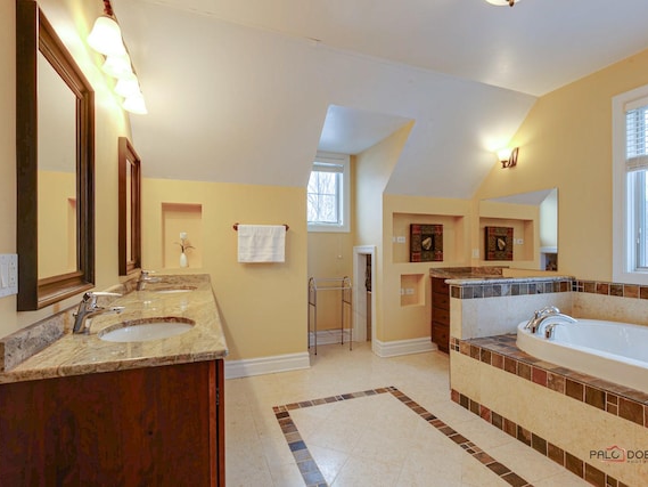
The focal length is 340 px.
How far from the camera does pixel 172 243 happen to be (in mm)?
3154

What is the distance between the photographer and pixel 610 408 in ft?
5.27

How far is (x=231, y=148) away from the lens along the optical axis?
9.65 feet

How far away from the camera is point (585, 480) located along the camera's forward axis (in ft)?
5.50

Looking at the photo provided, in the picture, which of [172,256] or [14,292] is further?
[172,256]

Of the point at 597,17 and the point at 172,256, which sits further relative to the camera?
the point at 172,256

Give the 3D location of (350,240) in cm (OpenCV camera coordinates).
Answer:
(34, -4, 431)

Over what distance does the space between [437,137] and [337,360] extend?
248 cm

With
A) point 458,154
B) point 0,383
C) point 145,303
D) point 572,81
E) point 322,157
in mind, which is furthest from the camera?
point 322,157

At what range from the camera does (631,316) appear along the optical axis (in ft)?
8.13

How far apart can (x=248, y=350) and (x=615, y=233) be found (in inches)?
127

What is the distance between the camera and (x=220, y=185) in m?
3.16

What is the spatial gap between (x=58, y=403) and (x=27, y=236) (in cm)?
48

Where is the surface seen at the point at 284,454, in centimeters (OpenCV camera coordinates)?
(-22, 120, 195)

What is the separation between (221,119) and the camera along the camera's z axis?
8.89 ft

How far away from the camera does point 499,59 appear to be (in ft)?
8.29

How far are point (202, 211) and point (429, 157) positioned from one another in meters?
2.31

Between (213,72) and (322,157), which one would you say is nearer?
(213,72)

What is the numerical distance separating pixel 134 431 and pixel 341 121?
288 cm

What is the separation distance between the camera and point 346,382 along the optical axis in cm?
296

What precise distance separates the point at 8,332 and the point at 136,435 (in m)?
0.45

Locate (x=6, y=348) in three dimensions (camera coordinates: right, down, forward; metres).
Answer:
(-0.82, 0.27, 0.91)

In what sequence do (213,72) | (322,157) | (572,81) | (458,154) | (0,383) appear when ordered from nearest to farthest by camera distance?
(0,383)
(213,72)
(572,81)
(458,154)
(322,157)
